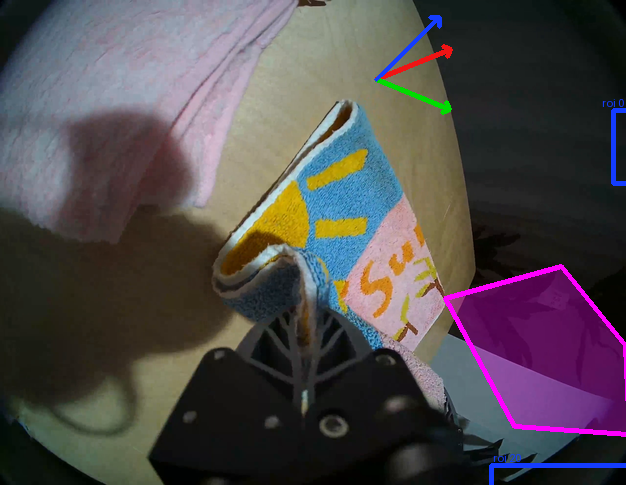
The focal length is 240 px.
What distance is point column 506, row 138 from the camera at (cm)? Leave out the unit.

70

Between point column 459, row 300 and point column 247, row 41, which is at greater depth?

point column 459, row 300

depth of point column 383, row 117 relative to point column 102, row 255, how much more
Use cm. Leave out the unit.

10

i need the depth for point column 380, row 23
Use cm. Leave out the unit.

18

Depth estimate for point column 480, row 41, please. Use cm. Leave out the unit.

52

